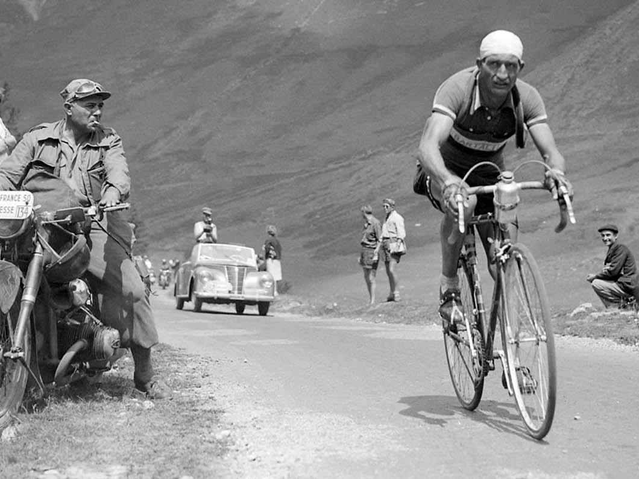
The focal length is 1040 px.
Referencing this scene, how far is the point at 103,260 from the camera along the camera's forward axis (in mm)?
6473

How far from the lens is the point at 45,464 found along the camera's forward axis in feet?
15.8

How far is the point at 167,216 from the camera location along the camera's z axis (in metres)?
76.4

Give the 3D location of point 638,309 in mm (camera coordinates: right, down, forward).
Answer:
(4014, 889, 13218)

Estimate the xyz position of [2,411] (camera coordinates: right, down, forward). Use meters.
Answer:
(-1.69, 0.92, 5.54)

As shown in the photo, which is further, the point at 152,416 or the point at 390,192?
the point at 390,192

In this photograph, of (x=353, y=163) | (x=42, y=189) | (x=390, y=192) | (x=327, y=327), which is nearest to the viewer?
(x=42, y=189)

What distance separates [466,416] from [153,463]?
2.04m

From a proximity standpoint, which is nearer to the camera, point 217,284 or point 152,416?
point 152,416

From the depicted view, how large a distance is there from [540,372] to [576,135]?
2178 inches

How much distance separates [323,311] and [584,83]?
5033 cm

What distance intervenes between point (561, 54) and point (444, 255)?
73.4 m

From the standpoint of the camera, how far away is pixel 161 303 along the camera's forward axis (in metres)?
28.2

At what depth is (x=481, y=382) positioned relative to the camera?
19.6ft

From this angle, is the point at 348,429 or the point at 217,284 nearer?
the point at 348,429

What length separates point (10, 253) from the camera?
5.71 meters

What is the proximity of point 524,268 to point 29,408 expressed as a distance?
9.76 feet

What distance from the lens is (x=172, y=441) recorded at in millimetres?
5380

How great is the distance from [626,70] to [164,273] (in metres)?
34.4

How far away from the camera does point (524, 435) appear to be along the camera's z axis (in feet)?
17.9

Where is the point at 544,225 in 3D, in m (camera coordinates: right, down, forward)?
(8.76, -0.54, 40.89)

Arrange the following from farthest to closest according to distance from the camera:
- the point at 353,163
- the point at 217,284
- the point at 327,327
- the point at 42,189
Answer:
1. the point at 353,163
2. the point at 217,284
3. the point at 327,327
4. the point at 42,189

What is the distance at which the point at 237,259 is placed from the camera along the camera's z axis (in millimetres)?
23069
